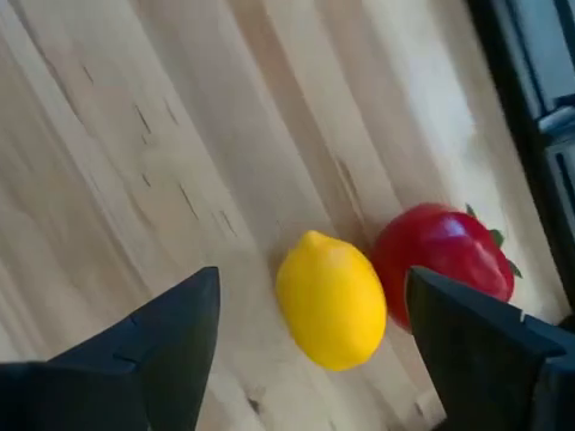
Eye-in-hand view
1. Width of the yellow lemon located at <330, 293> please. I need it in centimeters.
5 cm
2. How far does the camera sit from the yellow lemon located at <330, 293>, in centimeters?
18 cm
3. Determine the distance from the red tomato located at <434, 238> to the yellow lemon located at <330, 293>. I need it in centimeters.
6 cm
